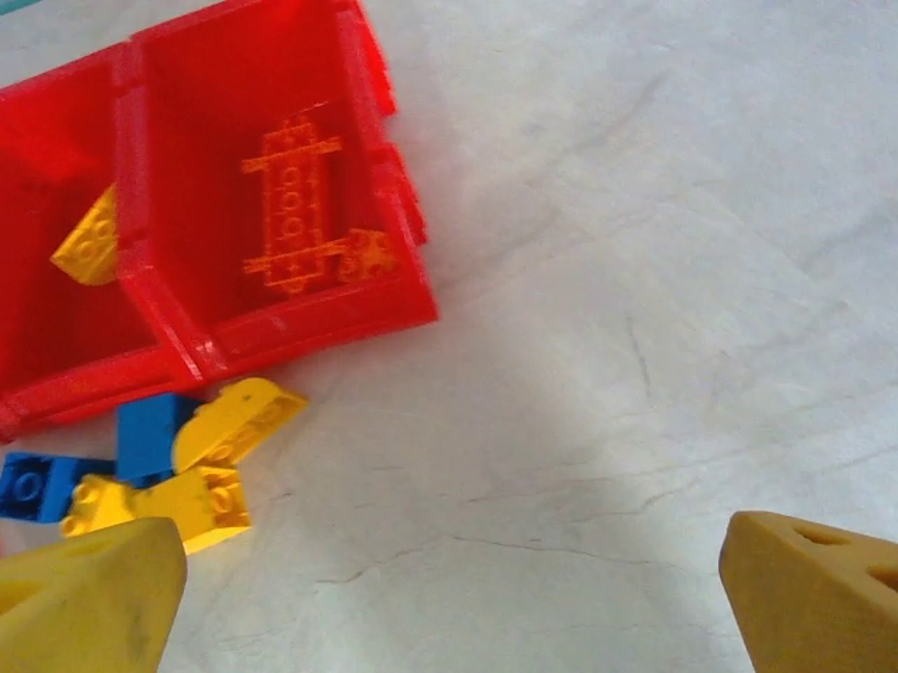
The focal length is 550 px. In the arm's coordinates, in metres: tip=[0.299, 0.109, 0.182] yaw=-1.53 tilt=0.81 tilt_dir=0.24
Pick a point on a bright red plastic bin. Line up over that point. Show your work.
Bright red plastic bin: at (163, 112)
Spot straight below the gripper: (529, 533)
Error right in the image: about -0.167 m
Error up in the image: about 0.205 m
Image right, in the arm's axes = (cos(yaw), sin(yaw)) = (cos(-1.53), sin(-1.53)) = (0.041, -0.999)
Image up, in the arm's axes = (-sin(yaw), cos(yaw)) = (0.999, 0.041)
Move = error right * image right + error up * image up = -0.167 * (0.041, -0.999) + 0.205 * (0.999, 0.041) = (0.198, 0.175) m
Target = tip + move = (0.299, 0.109) + (0.198, 0.175) = (0.497, 0.284) m
Length of the move = sqrt(0.198^2 + 0.175^2) = 0.264 m
Lined up before the move (within 0.02 m)? 0.264 >= 0.02, so no
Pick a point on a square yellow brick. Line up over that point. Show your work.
Square yellow brick: at (204, 501)
Spot straight below the gripper: (529, 533)
Error right in the image: about -0.147 m
Error up in the image: about 0.016 m
Image right, in the arm's axes = (cos(yaw), sin(yaw)) = (cos(-1.53), sin(-1.53)) = (0.041, -0.999)
Image up, in the arm's axes = (-sin(yaw), cos(yaw)) = (0.999, 0.041)
Move = error right * image right + error up * image up = -0.147 * (0.041, -0.999) + 0.016 * (0.999, 0.041) = (0.010, 0.148) m
Target = tip + move = (0.299, 0.109) + (0.010, 0.148) = (0.309, 0.257) m
Length of the move = sqrt(0.010^2 + 0.148^2) = 0.148 m
Lined up before the move (within 0.02 m)? 0.148 >= 0.02, so no
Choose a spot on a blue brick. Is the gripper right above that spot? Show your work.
Blue brick: at (38, 483)
Spot straight below the gripper: (529, 533)
Error right in the image: about -0.232 m
Error up in the image: about 0.025 m
Image right, in the arm's axes = (cos(yaw), sin(yaw)) = (cos(-1.53), sin(-1.53)) = (0.041, -0.999)
Image up, in the arm's axes = (-sin(yaw), cos(yaw)) = (0.999, 0.041)
Move = error right * image right + error up * image up = -0.232 * (0.041, -0.999) + 0.025 * (0.999, 0.041) = (0.015, 0.233) m
Target = tip + move = (0.299, 0.109) + (0.015, 0.233) = (0.314, 0.342) m
Length of the move = sqrt(0.015^2 + 0.233^2) = 0.233 m
Lined up (within 0.02 m)? 0.233 >= 0.02, so no
